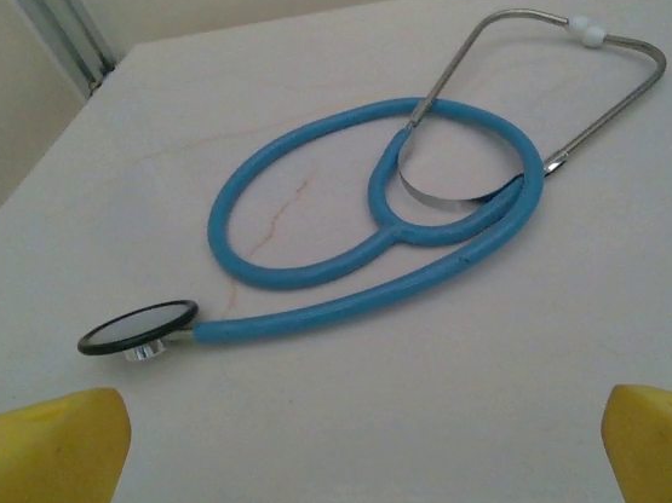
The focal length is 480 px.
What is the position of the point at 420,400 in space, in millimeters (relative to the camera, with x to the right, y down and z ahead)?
(29, 51, 162)

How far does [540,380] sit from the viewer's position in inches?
6.13

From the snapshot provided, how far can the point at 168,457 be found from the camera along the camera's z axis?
0.17m

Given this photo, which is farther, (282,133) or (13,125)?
(13,125)

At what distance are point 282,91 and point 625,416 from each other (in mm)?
289

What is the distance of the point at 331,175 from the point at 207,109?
13.1 cm

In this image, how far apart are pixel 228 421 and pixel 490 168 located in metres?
0.16

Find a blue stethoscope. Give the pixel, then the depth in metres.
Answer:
(379, 218), 0.215 metres

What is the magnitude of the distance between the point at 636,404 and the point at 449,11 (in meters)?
0.34

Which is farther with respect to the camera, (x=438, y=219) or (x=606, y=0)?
(x=606, y=0)

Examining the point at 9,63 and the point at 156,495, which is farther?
the point at 9,63

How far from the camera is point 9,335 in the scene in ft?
0.75

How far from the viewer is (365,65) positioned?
320mm

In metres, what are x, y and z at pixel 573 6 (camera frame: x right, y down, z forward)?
(0.163, -0.168, 0.312)

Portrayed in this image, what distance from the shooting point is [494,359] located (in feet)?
0.54

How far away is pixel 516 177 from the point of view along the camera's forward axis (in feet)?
0.68

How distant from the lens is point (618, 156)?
21.2cm

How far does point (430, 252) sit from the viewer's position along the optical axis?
20.1 centimetres
